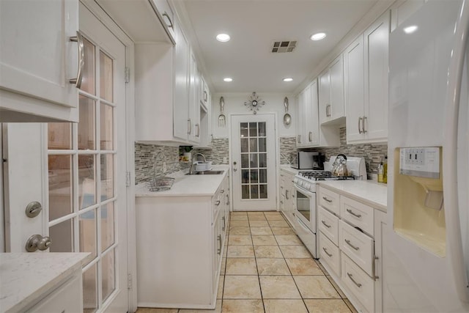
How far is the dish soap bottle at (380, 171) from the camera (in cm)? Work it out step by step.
Edge pixels: (380, 163), (379, 182)
Actual size ~ 19.3 cm
Size in pixels = sqrt((380 - 379)**2 + (182 - 163)**2) = 19 px
Focal length ~ 210 px
Depth = focal length * actual size / size in pixels = 210 * 19.3 / 19 = 213.3 cm
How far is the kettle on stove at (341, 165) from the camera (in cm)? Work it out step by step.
Edge pixels: (340, 154), (340, 177)
Actual size ~ 28.8 cm
Size in pixels = 177 - 154 = 23 px
Depth = focal length * actual size / size in pixels = 210 * 28.8 / 23 = 263.0 cm
